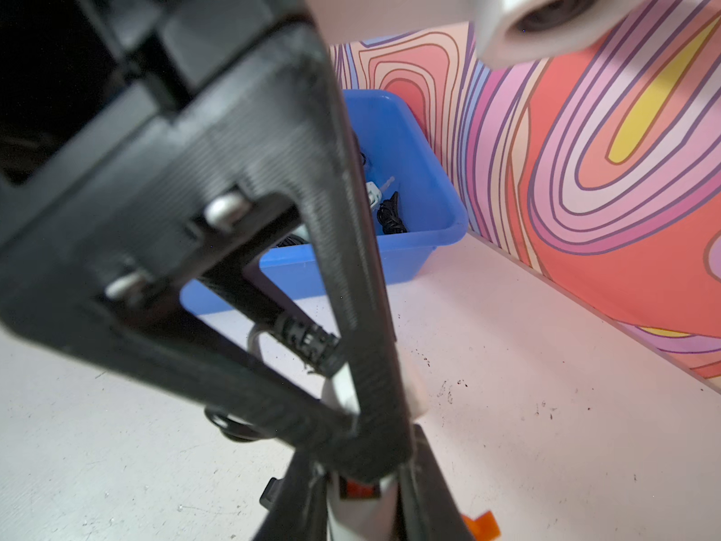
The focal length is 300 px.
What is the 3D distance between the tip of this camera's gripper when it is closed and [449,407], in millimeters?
300

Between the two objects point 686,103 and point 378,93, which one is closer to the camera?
point 686,103

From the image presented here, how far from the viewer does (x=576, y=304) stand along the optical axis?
46.3cm

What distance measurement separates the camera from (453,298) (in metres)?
0.445

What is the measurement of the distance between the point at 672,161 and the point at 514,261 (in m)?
0.230

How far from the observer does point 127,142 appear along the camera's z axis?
4.6 cm

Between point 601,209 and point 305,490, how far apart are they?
0.505 metres

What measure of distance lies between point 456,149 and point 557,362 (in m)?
0.340

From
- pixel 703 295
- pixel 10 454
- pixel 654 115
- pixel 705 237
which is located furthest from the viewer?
pixel 703 295

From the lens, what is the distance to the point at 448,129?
1.623ft

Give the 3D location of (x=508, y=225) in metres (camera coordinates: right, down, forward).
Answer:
(0.256, -0.072, 0.512)

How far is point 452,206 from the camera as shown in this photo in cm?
36.7

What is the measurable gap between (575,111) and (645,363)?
341 millimetres

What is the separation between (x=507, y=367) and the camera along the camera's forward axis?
0.394 metres

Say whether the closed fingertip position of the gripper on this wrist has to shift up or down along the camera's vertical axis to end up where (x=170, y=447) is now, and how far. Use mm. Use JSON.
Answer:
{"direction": "down", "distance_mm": 116}

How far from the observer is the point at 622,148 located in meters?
0.363

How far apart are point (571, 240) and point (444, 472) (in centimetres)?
36.8

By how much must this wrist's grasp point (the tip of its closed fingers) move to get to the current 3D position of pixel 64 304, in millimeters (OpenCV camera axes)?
(-53, -45, -43)

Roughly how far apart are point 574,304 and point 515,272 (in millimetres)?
97

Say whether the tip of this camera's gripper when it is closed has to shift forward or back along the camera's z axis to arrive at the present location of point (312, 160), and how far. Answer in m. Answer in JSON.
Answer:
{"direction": "back", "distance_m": 0.047}

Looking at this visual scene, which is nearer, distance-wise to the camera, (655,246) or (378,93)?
(655,246)

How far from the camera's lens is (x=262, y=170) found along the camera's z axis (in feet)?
0.156

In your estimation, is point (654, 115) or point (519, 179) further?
point (519, 179)

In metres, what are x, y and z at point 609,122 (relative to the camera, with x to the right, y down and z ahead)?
(0.303, -0.168, 0.359)

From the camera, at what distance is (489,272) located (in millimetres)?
480

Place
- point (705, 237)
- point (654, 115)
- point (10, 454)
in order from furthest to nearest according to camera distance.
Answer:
point (705, 237) → point (654, 115) → point (10, 454)

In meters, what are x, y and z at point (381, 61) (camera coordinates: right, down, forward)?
(0.035, -0.328, 0.507)
